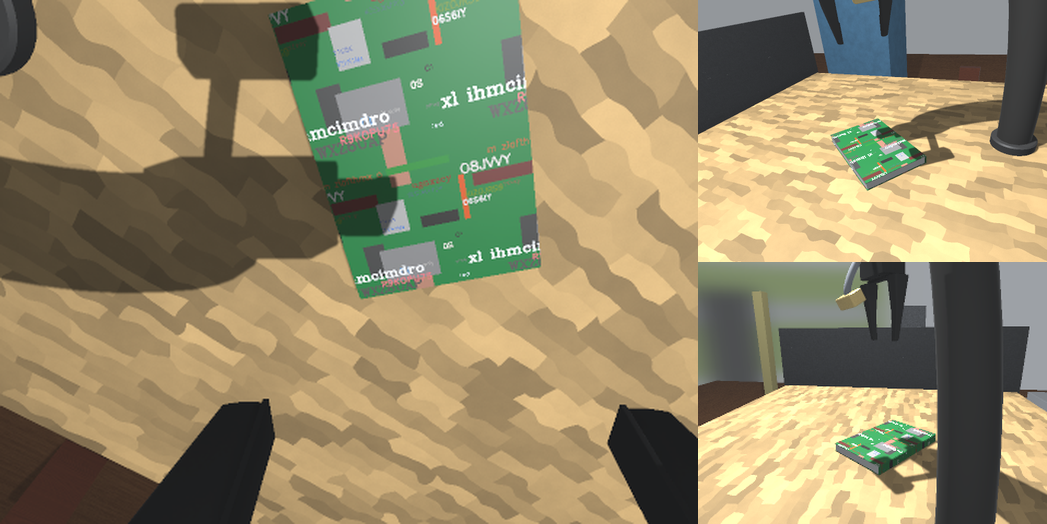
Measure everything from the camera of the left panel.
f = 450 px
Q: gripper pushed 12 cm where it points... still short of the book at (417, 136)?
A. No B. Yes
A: B.
